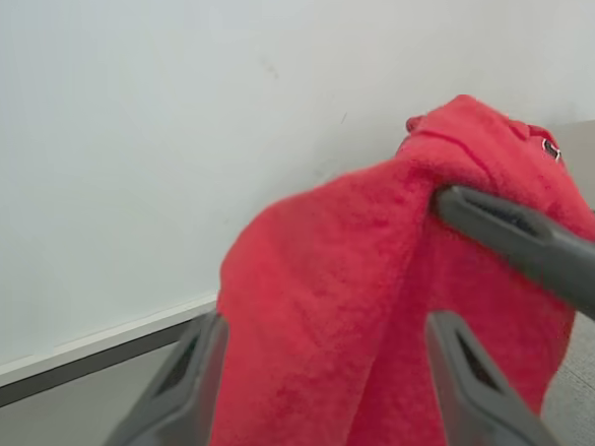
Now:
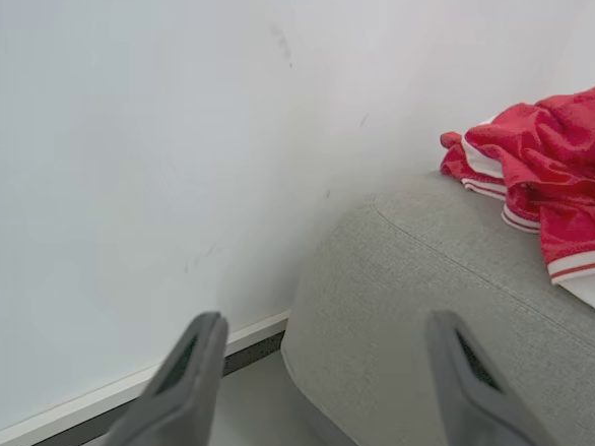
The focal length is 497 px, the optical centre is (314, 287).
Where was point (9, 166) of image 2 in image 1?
[81, 190]
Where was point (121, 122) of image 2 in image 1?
[150, 158]
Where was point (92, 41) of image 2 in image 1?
[129, 111]
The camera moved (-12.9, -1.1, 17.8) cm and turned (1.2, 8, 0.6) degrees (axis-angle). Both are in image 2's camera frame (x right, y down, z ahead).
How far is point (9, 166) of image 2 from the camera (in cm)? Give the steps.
Same point in image 1: (81, 190)
Lens distortion: small
Corrected for the turn = (81, 190) rotated by (-1.2, -8, -0.6) degrees = (-10, 196)
Shift in y = 196 − 166 = 30 px
Pixels from centre = 196 − 287 = -91 px
Depth = (focal length × move down − pixels from centre × move ahead) ÷ shift = (497 × (-1.1) − (-91) × 17.8) ÷ 30 = (-546.7 − (-1619.8)) ÷ 30 = 1073.1 ÷ 30 = 35.8 cm
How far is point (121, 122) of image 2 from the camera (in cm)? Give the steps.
Same point in image 1: (150, 158)
Lens distortion: small
Corrected for the turn = (150, 158) rotated by (-1.2, -8, -0.6) degrees = (69, 164)
Shift in x = 69 − 121 = -52 px
Pixels from centre = 69 − 314 = -245 px
Depth = (focal length × move right − pixels from centre × move ahead) ÷ shift = (497 × (-12.9) − (-245) × 17.8) ÷ (-52) = (-6411.3 − (-4361)) ÷ (-52) = -2050.3 ÷ (-52) = 39.4 cm
